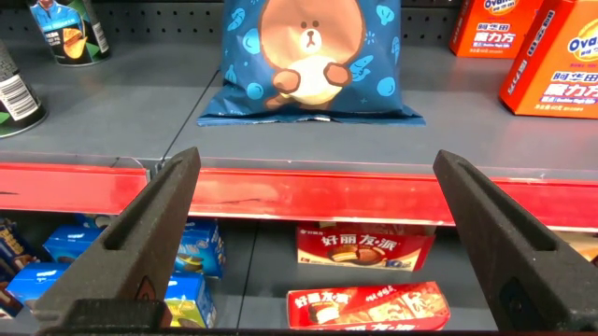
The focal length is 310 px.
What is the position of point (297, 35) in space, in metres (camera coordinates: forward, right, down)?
(0.253, 0.001, -0.109)

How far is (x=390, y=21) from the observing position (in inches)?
10.63

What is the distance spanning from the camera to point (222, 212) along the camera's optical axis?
0.822ft

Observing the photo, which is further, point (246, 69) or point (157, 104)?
point (157, 104)

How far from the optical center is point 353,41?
255mm

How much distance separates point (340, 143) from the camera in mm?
271

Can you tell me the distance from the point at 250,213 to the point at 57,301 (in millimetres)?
191

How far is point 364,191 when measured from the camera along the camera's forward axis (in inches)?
9.67

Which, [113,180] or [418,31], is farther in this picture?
[418,31]

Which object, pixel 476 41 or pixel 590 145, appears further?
pixel 476 41

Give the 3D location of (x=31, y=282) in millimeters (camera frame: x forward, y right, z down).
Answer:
(465, -407, 179)

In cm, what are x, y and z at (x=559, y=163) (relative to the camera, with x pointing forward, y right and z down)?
(24.5, 21.4, -0.2)

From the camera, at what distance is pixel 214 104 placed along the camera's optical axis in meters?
0.295

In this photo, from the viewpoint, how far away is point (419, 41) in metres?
0.472

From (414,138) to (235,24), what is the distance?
188 millimetres

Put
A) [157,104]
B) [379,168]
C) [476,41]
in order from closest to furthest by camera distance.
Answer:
[379,168] < [157,104] < [476,41]

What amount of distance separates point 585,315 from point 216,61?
438 millimetres

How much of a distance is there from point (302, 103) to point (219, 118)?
0.083 m

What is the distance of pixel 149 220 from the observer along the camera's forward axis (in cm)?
8.4

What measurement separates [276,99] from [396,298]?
0.383 metres

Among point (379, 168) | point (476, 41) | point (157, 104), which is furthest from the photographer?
point (476, 41)

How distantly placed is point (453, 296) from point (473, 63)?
438 millimetres

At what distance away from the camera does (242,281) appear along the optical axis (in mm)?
603
